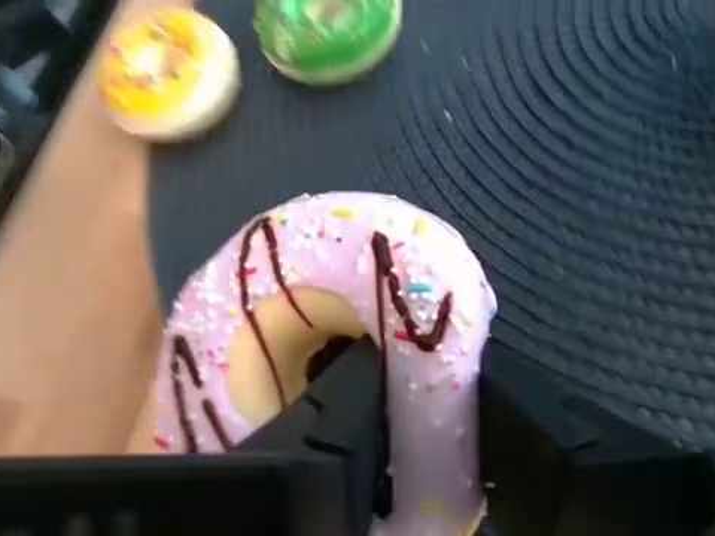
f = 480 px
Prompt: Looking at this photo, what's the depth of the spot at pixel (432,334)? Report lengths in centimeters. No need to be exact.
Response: Around 8 centimeters

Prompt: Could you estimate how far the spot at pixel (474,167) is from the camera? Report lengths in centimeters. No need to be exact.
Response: Around 14 centimeters

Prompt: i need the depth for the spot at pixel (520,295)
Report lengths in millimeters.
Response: Around 124 millimeters

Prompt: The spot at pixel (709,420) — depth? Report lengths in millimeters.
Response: Around 101 millimeters

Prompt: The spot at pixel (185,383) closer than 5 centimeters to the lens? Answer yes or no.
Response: No

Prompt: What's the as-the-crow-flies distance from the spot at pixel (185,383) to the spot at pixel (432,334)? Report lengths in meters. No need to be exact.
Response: Around 0.05 meters

